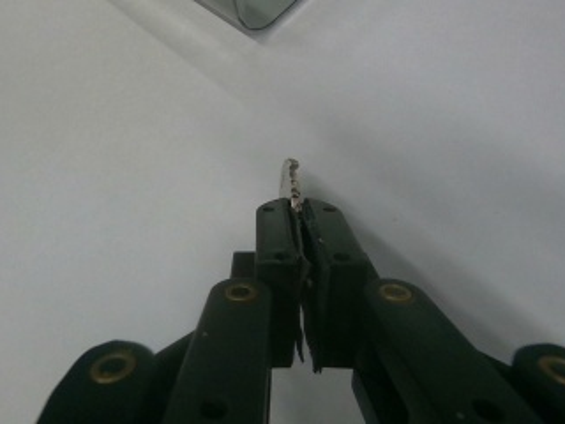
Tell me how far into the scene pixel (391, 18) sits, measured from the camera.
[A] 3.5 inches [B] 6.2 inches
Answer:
[B]
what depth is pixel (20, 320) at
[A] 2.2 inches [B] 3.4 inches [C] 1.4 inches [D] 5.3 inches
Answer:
[D]
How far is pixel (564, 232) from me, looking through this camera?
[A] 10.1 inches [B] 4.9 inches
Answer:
[B]
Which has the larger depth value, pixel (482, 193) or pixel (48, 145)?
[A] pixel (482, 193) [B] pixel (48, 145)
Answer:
[B]
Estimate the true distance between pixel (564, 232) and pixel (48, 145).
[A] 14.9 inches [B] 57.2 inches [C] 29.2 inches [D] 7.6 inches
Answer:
[D]
